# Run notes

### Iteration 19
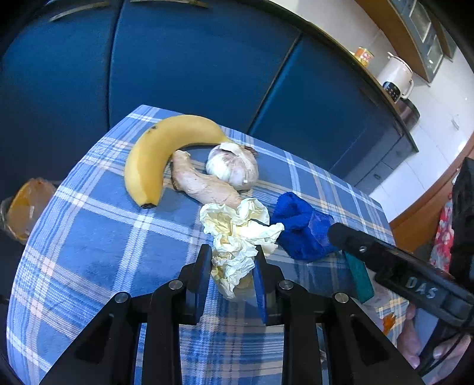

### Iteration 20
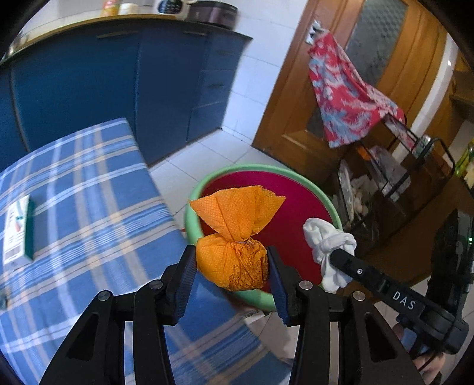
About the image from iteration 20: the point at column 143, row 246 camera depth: 160 mm.
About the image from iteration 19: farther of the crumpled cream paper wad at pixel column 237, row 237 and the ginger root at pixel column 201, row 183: The ginger root.
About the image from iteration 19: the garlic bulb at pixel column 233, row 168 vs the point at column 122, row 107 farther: The point at column 122, row 107.
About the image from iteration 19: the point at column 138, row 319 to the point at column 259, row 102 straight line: 480 mm.
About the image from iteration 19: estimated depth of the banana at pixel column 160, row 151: 152 mm.
